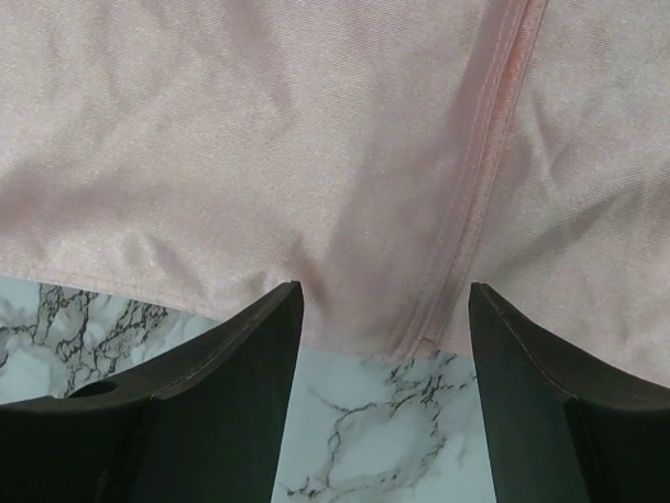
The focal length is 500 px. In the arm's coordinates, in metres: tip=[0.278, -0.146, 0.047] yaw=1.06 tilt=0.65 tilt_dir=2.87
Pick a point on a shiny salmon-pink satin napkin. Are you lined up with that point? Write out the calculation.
Shiny salmon-pink satin napkin: pixel (387, 114)
Where the gripper would land if lowered vertically: (400, 262)
Gap right in the image ≈ -0.004 m
Gap up in the image ≈ 0.052 m
Image right, in the arm's axes = (cos(yaw), sin(yaw)) = (cos(1.06), sin(1.06)) = (0.489, 0.872)
Image up, in the arm's axes = (-sin(yaw), cos(yaw)) = (-0.872, 0.489)
Move = gap right × image right + gap up × image up = -0.004 × (0.489, 0.872) + 0.052 × (-0.872, 0.489) = (-0.047, 0.022) m
Goal = tip + move = (0.278, -0.146) + (-0.047, 0.022) = (0.231, -0.124) m
Distance to move = √((-0.047)² + 0.022²) = 0.052 m
Lined up (within 0.02 m)? 0.052 ≥ 0.02, so no
